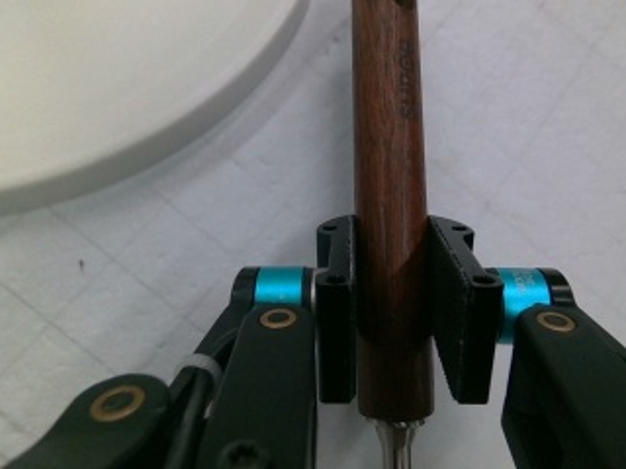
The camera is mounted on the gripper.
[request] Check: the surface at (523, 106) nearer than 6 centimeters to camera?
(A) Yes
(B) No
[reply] B
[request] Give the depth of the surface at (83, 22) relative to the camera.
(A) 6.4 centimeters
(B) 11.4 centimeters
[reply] B
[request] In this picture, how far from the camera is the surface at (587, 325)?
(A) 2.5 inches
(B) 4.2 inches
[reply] A
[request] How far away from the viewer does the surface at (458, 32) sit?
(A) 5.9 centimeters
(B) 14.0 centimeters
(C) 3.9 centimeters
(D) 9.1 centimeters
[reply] B
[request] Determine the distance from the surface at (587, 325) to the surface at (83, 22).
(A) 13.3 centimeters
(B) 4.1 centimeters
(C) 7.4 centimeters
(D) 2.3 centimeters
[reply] A
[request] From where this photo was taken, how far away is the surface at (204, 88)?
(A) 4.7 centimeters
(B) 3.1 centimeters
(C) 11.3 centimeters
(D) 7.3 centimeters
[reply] C
